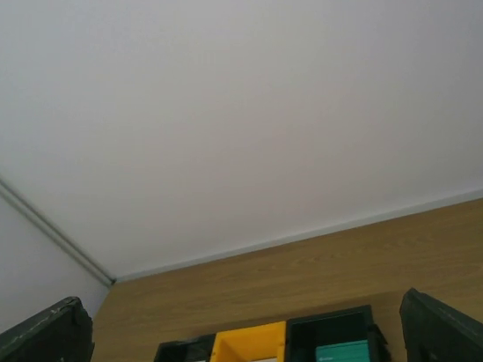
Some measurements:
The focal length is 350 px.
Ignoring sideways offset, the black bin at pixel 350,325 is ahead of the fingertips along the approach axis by 10in.
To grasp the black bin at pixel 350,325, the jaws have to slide right.
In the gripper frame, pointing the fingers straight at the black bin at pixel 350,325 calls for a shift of 6in right and 11in down.
